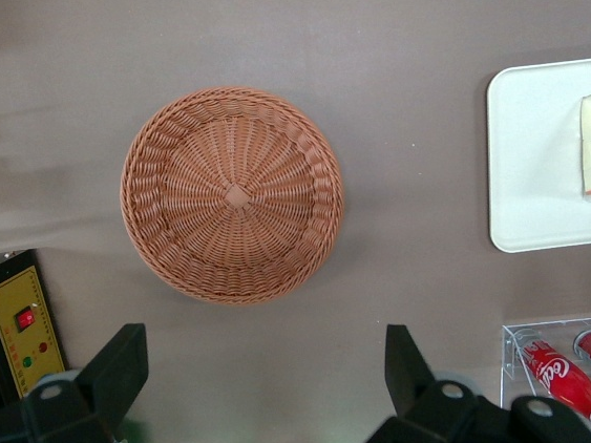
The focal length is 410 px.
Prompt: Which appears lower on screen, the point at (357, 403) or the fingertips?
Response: the point at (357, 403)

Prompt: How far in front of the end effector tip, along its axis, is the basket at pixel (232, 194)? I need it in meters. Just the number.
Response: 0.417

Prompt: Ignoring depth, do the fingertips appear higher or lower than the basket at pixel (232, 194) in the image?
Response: lower

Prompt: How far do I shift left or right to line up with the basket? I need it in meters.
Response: left: 0.081

